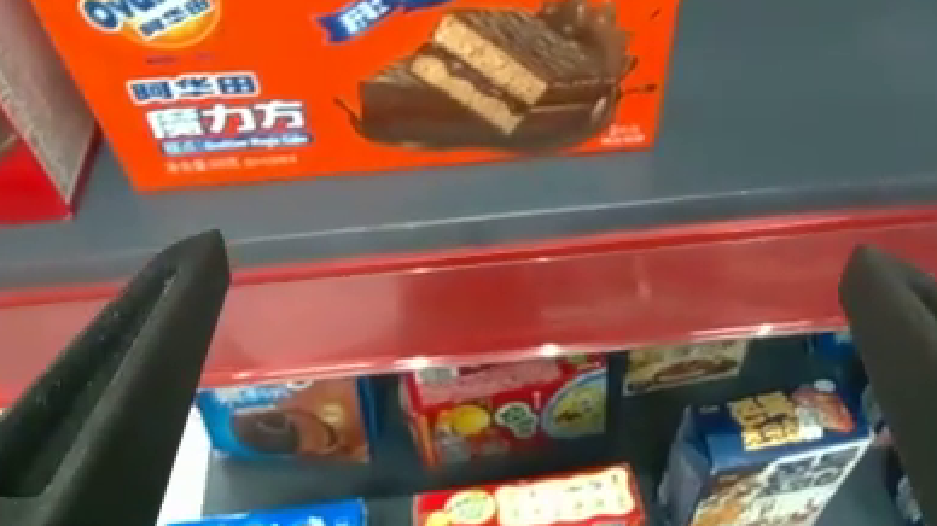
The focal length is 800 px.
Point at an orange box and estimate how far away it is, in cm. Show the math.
Position in the image: (341, 25)
Opposite edges: (47, 28), (672, 28)
Size in pixels = 672 - 47 = 625 px
True size: about 17.1 cm
Depth = focal length * true size / size in pixels = 800 * 17.1 / 625 = 21.9 cm
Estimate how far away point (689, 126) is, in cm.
27.0
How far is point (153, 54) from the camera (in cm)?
22.1
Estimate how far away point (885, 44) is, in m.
0.30
